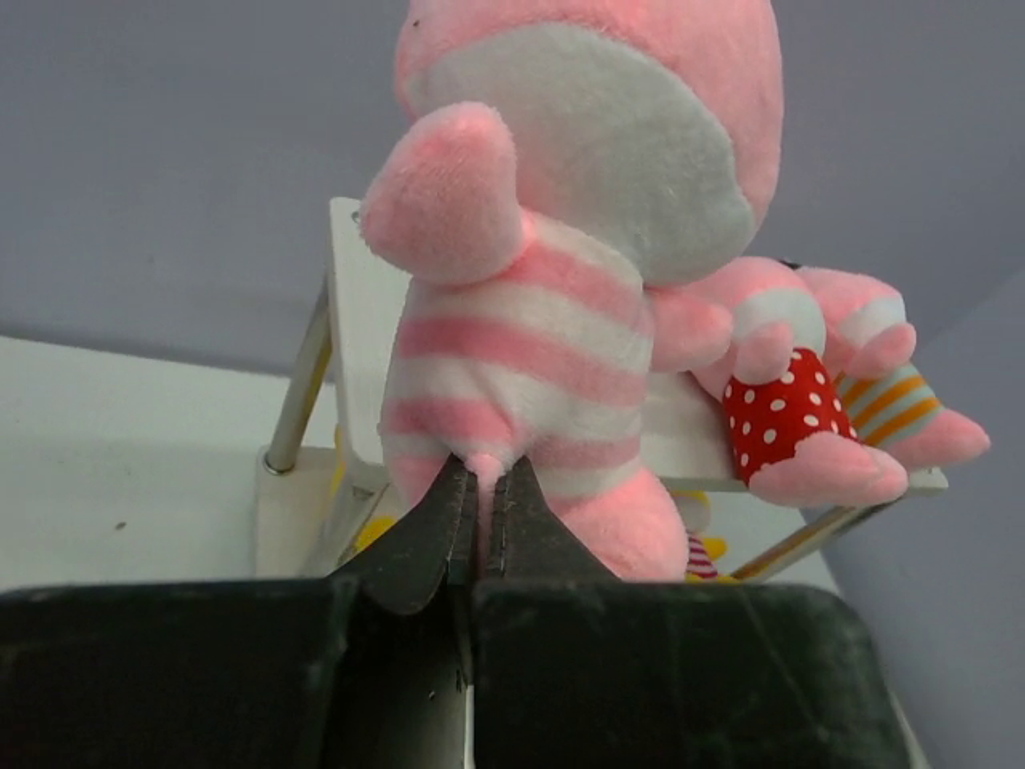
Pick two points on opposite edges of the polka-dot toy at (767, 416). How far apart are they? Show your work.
Real span ≈ 6.3 cm
Opposite edges: (731, 431), (832, 392)
Apparent span = √((832 − 731)² + (431 − 392)²) = 108 px
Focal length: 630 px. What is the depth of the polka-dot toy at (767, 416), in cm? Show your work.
Depth = focal length × real span ÷ apparent span = 630 × 6.3 ÷ 108 = 36.8 cm
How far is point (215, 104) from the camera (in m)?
0.474
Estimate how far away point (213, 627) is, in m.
0.032
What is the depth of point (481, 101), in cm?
12.6
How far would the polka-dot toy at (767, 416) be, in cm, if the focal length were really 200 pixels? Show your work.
Depth = focal length × real span ÷ apparent span = 200 × 6.3 ÷ 108 = 11.7 cm
